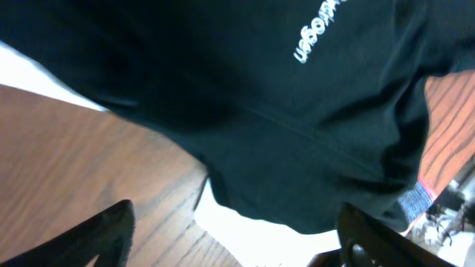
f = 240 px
1. How far forward must the end effector still travel before its fingertips draw even with the black garment at x=304, y=132? A rough figure will do. Use a full sentence.
The along-axis distance from the fingertips to the black garment at x=304, y=132 works out to 93 millimetres.
2. Sideways, where's the black garment at x=304, y=132 compared to the fingertips? A rough figure will do. Use a full sentence.
The left/right displacement of the black garment at x=304, y=132 relative to the tool tip is 52 millimetres right.
